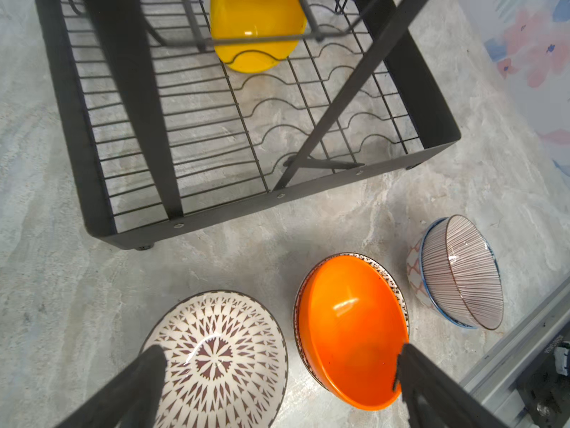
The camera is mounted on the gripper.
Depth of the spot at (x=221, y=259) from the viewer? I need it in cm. 25.8
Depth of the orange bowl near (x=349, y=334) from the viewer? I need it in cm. 22.8
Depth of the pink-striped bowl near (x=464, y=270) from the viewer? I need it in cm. 30.5
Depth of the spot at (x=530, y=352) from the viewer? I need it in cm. 34.5
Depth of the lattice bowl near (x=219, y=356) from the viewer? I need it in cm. 22.3
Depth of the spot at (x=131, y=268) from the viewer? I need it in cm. 23.2
